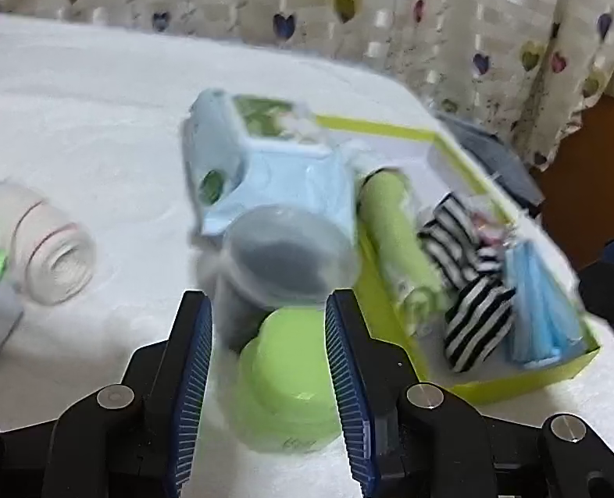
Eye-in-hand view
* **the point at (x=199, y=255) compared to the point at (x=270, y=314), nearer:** the point at (x=270, y=314)
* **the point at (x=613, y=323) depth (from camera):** 5 inches
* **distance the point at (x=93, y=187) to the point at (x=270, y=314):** 7 inches
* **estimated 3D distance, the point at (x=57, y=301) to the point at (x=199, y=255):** 4 inches
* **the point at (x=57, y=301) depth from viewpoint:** 9 inches
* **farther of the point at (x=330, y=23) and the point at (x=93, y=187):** the point at (x=330, y=23)
